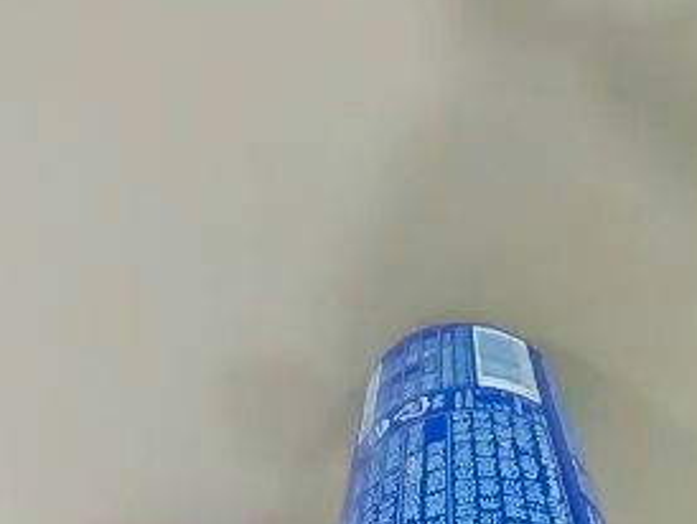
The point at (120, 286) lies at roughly ten inches from the camera.
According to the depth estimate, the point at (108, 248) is nine inches from the camera.
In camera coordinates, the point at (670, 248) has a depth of nine inches.
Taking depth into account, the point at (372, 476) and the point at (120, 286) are four inches apart.
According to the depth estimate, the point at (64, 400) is ten inches from the camera.
